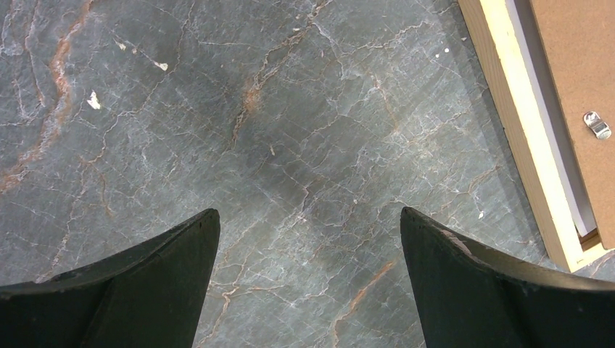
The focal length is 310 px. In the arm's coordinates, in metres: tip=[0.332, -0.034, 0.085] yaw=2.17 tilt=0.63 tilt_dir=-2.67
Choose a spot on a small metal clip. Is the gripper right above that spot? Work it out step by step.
Small metal clip: at (595, 122)
Spot straight below the gripper: (299, 174)
Error right in the image ≈ 0.201 m
Error up in the image ≈ 0.035 m
Image right, in the arm's axes = (cos(yaw), sin(yaw)) = (cos(2.17), sin(2.17)) = (-0.564, 0.826)
Image up, in the arm's axes = (-sin(yaw), cos(yaw)) = (-0.826, -0.564)
Move = error right × image right + error up × image up = 0.201 × (-0.564, 0.826) + 0.035 × (-0.826, -0.564) = (-0.142, 0.146) m
Target = tip + move = (0.332, -0.034) + (-0.142, 0.146) = (0.190, 0.112) m
Distance to move = √((-0.142)² + 0.146²) = 0.204 m
Lined up (within 0.02 m)? 0.204 ≥ 0.02, so no
